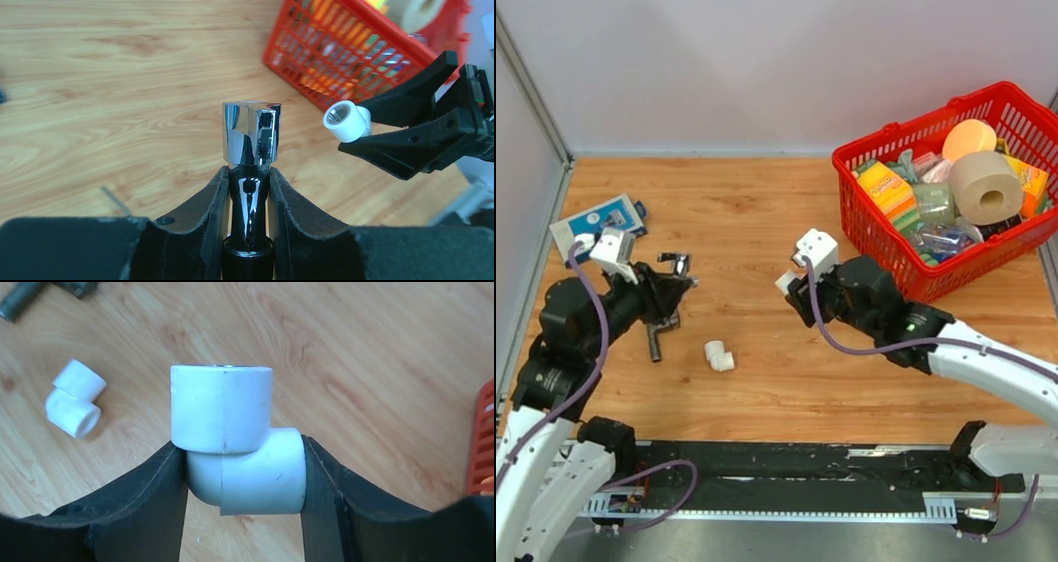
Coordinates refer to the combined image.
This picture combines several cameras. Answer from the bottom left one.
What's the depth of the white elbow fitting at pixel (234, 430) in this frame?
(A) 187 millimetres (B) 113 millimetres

(B)

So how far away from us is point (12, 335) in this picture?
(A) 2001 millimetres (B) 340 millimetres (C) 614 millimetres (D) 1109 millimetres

(B)

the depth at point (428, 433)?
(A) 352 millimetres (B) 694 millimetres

(A)

